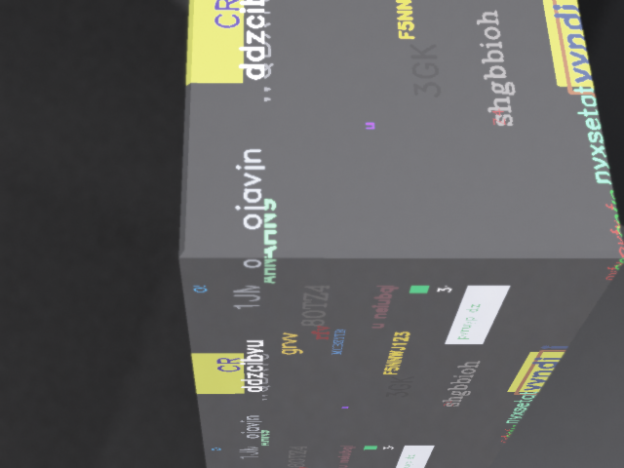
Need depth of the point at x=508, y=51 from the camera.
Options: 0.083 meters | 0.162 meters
0.162 meters
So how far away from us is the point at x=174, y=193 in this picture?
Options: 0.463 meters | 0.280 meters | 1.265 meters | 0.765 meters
0.463 meters
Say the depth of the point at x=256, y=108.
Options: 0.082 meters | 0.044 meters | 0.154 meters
0.154 meters
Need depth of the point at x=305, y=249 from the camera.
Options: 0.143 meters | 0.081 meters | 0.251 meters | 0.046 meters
0.143 meters
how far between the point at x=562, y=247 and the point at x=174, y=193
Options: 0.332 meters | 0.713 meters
0.332 meters
